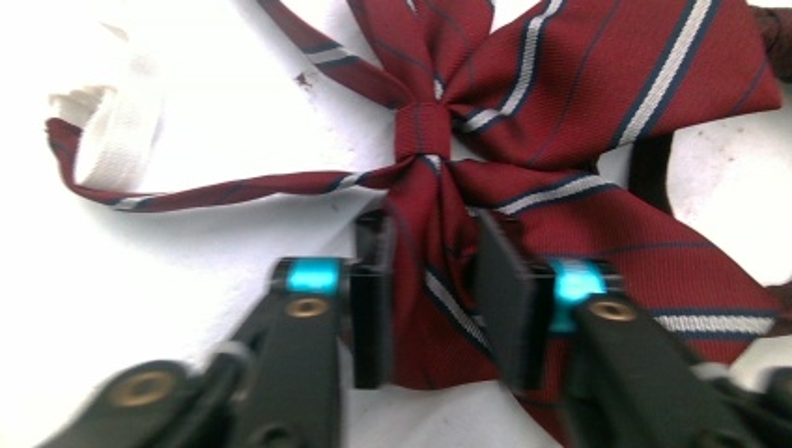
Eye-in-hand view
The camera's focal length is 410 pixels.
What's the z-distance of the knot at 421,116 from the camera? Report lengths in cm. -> about 10.0 centimeters
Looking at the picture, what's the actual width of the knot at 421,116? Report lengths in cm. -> about 1.3 centimeters
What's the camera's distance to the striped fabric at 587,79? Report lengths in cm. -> about 9.9 centimeters
